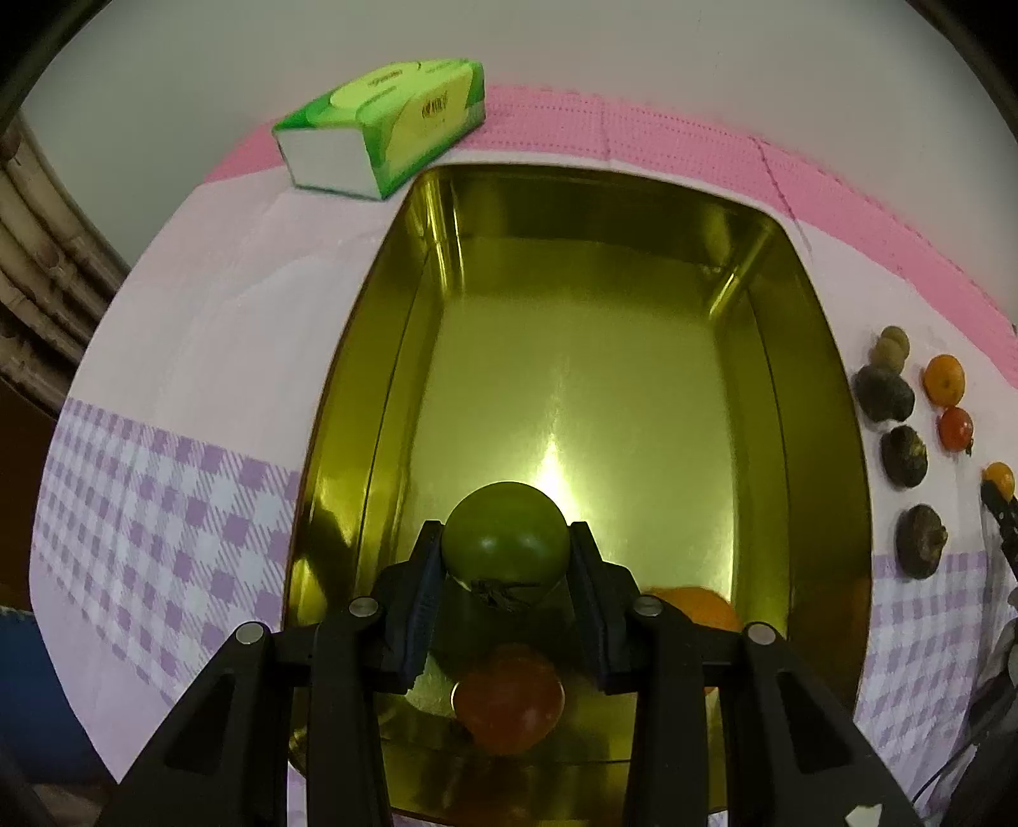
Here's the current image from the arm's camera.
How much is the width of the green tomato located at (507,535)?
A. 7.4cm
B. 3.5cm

B. 3.5cm

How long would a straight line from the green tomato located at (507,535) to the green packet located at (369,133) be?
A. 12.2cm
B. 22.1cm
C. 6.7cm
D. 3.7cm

B. 22.1cm

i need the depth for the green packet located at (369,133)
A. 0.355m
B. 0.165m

B. 0.165m

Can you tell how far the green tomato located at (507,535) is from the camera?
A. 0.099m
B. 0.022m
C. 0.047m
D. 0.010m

A. 0.099m

